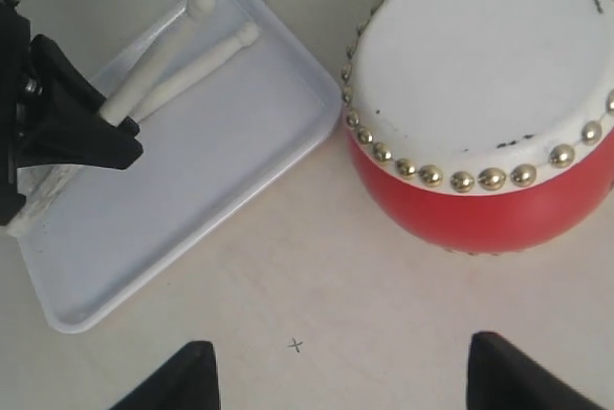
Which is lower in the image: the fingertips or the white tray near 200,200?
The fingertips.
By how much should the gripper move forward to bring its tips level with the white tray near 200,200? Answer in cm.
24.9 centimeters.
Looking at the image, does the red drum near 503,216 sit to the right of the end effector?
Yep.
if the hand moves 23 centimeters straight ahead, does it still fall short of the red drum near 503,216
Nope.
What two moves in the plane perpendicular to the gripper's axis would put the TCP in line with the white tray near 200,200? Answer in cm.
Left 9.2 centimeters and down 3.4 centimeters.
